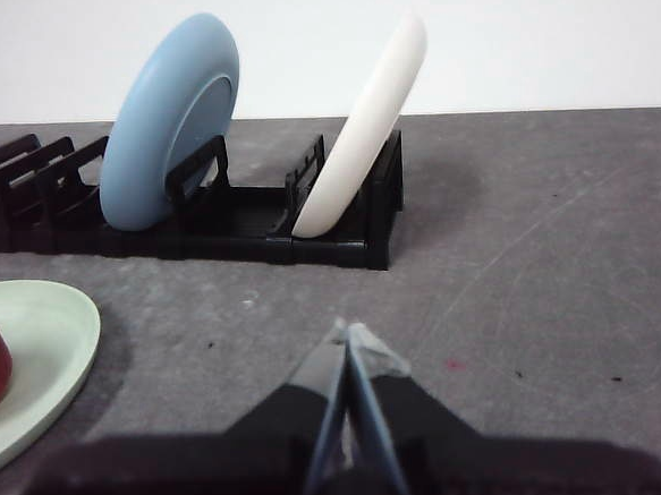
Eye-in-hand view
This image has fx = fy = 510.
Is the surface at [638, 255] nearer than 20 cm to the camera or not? No
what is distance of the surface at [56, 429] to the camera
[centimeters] Approx. 29.6 cm
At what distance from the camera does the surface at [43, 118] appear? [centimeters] Approx. 87.0 cm
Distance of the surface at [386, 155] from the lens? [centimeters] Approx. 40.4 cm
